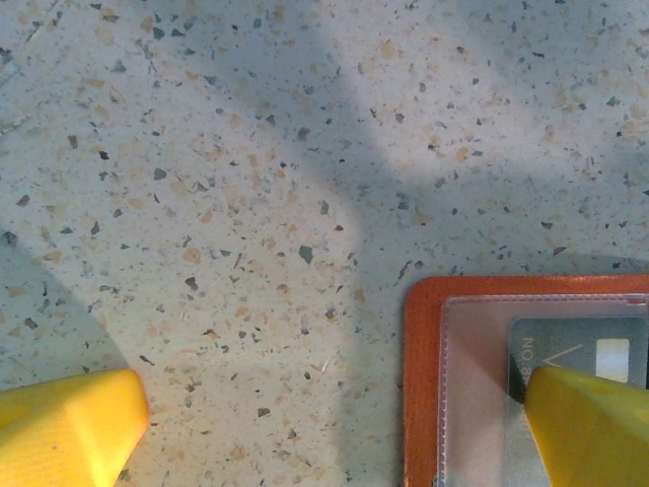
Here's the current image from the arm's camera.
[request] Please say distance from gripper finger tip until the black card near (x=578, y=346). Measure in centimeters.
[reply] Roughly 6.6 centimeters
